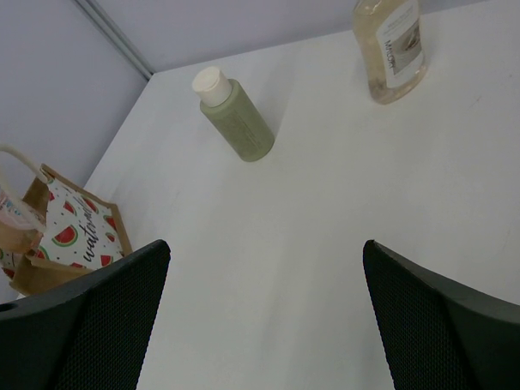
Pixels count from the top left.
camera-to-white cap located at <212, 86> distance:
45.4 centimeters
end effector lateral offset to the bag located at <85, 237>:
left 26.2 centimeters
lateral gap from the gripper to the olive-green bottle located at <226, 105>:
left 5.9 centimeters
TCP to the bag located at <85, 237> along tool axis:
18.6 centimeters
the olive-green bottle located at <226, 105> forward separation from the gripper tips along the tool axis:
32.8 centimeters
